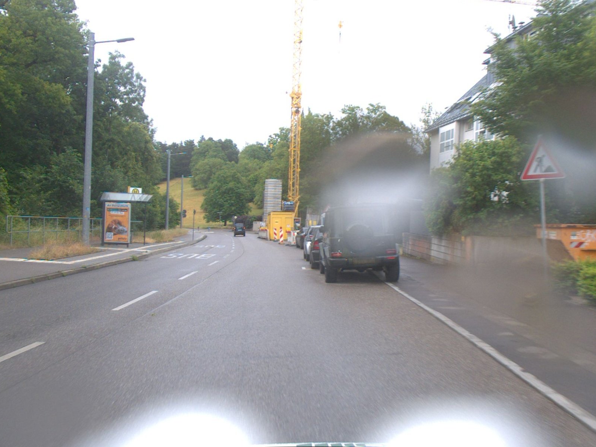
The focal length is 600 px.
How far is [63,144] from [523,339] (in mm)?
43495

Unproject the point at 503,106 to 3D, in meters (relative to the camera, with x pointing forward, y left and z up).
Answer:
(19.59, -6.75, 3.66)

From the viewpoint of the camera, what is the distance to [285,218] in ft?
209

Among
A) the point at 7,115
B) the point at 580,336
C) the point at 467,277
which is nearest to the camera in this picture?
the point at 580,336

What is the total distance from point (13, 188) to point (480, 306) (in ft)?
96.3

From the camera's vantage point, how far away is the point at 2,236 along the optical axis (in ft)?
86.2

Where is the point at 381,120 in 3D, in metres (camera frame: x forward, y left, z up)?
(77.05, -10.70, 12.59)

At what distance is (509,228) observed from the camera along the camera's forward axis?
1832cm

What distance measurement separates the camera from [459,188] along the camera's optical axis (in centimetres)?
1843

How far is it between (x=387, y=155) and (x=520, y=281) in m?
64.8

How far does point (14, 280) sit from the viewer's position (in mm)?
14908

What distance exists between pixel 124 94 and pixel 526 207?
40.3 metres

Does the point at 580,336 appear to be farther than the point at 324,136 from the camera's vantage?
No

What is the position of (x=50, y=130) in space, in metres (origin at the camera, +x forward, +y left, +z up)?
(43.03, 17.52, 6.28)

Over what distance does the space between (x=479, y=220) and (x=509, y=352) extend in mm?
12200

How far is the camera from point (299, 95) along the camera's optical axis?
240 feet

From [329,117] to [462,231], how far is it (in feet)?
187

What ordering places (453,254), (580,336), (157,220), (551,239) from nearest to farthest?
(580,336), (551,239), (453,254), (157,220)

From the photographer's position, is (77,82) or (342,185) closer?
(77,82)

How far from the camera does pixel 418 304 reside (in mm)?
11440

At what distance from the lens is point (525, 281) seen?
14941mm

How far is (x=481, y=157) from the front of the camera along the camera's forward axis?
1749 cm

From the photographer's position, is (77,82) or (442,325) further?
(77,82)
